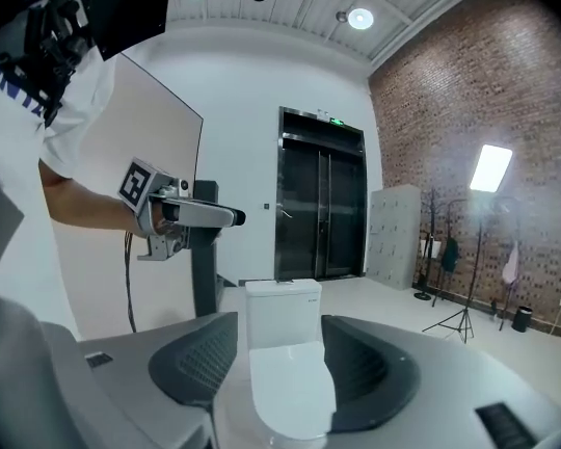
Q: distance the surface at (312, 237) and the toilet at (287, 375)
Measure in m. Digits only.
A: 2.581
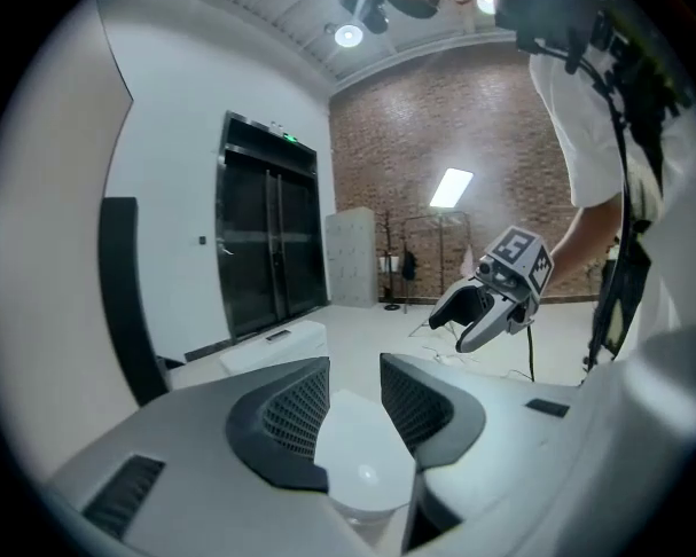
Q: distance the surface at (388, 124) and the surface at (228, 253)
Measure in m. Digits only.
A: 3.721
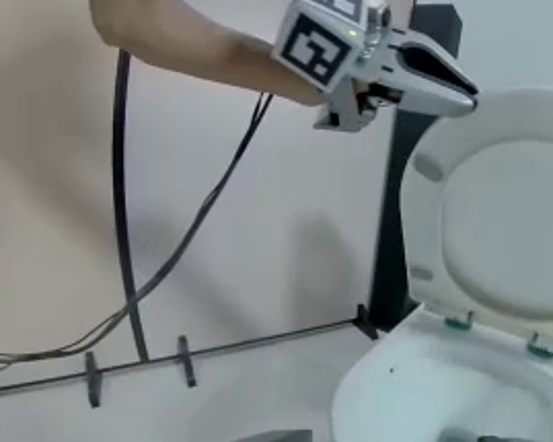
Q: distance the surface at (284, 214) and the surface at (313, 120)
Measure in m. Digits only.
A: 0.319
